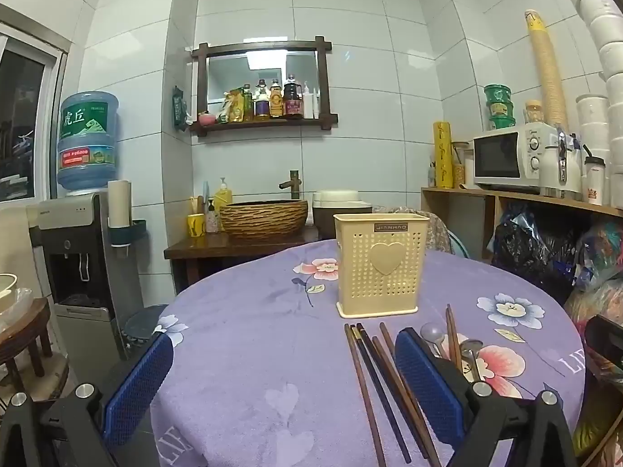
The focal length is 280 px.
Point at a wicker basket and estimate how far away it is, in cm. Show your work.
Location: (259, 220)
Endpoints: (263, 201), (265, 237)
Size in pixels = sqrt((265 - 263)**2 + (237 - 201)**2) = 36 px
Real size ~ 14.1 cm
Depth = focal length * real size / size in pixels = 280 * 14.1 / 36 = 109.7 cm
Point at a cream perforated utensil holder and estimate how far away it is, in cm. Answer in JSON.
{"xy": [382, 246], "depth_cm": 38.4}
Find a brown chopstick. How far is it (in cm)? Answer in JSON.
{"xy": [349, 334], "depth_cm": 36.6}
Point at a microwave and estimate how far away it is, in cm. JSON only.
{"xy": [507, 154], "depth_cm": 79.1}
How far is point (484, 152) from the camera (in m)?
0.95
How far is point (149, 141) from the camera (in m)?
0.98
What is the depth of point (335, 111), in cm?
134.5
